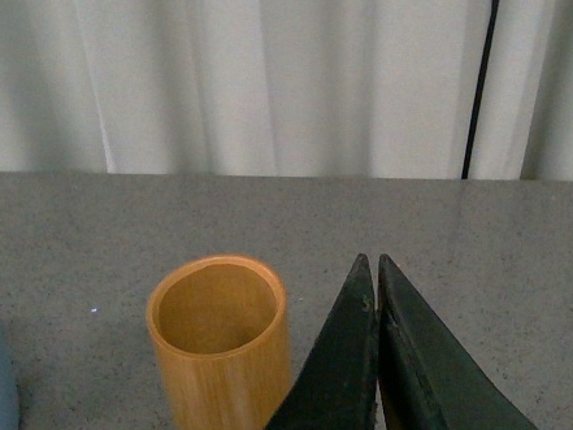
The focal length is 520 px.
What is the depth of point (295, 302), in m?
0.47
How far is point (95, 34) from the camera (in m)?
0.56
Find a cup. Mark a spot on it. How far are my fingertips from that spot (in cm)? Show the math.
Where the fingertips would meet: pixel (356, 268), depth ≈ 10.0 cm
Cup: pixel (216, 315), depth ≈ 33.8 cm
Ahead = object depth - fingertip depth = 33.8 - 10.0 = 23.8 cm
Right of the fingertips ≈ -7.3 cm
Down from the fingertips ≈ 8.4 cm
Distance = sqrt(ahead^2 + right^2 + down^2) = sqrt(23.8^2 + (-7.3)^2 + 8.4^2) = 26.3 cm
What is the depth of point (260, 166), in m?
0.65
